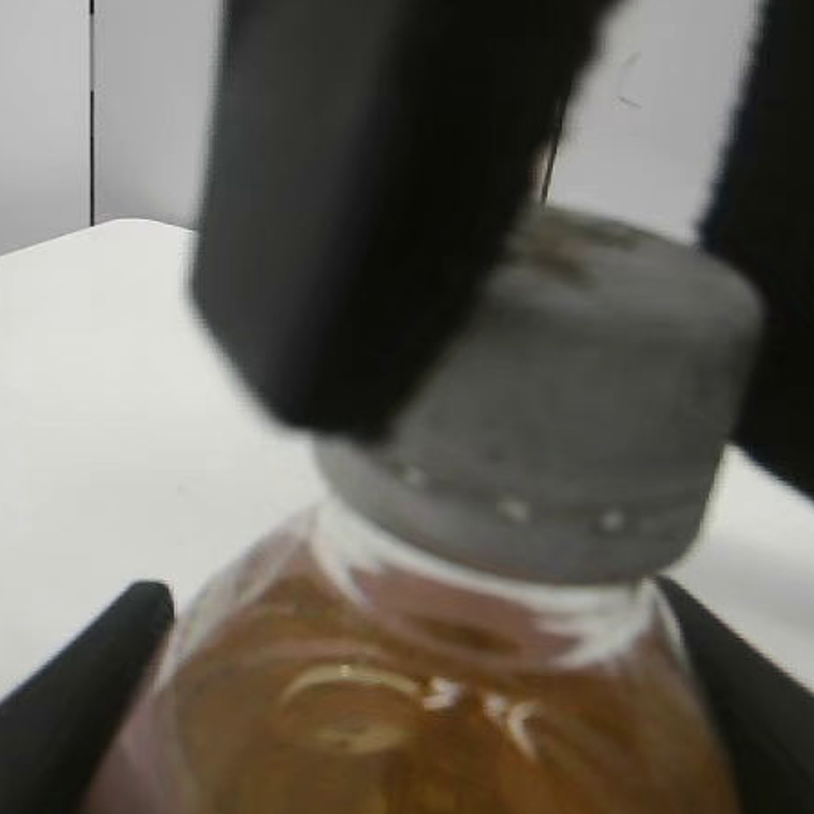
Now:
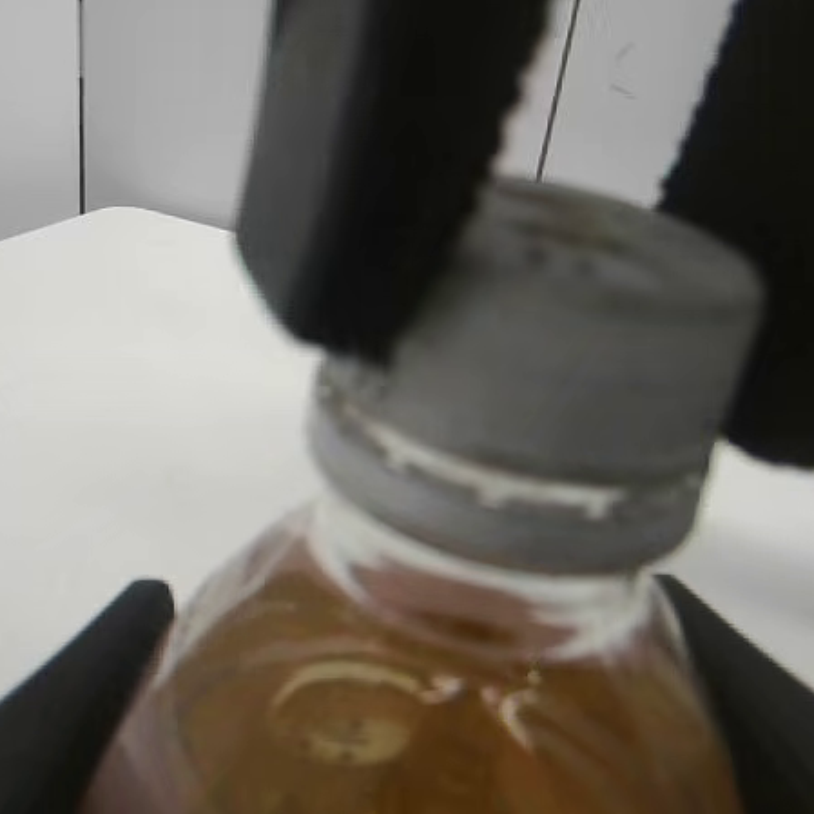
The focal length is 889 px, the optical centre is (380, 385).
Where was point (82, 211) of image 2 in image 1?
[92, 223]
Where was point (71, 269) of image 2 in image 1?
[82, 279]
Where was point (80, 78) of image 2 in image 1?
[91, 93]
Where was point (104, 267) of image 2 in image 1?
[114, 277]
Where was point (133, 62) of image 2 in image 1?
[144, 75]
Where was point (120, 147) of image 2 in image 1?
[131, 159]
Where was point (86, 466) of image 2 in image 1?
[95, 474]
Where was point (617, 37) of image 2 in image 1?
[623, 48]
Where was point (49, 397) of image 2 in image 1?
[60, 406]
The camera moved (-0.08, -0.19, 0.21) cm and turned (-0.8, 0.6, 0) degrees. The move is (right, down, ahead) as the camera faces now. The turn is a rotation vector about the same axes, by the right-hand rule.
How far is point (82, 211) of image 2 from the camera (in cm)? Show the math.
Match in image 1: (92, 223)
Lens distortion: small
Corrected for the turn = (92, 223) rotated by (0.8, -0.6, 0) degrees = (81, 210)
Disparity in x = 81 - 82 = -1 px, too small to triangulate
Depth by eye ~ 80.4 cm
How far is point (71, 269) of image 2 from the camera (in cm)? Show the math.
Match in image 1: (82, 279)
Lens distortion: small
Corrected for the turn = (82, 279) rotated by (0.8, -0.6, 0) degrees = (71, 266)
Disparity in y = 266 - 269 = -3 px, too small to triangulate
Depth by eye ~ 60.9 cm
